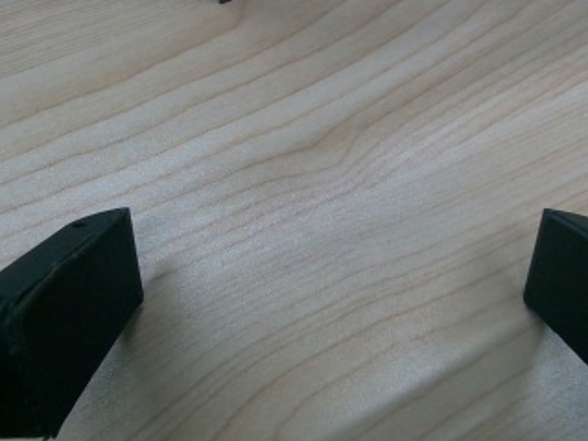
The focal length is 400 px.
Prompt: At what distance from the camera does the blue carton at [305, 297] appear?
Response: not in view

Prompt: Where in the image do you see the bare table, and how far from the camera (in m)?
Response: [325, 139], 0.137 m

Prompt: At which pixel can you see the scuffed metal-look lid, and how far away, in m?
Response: not found

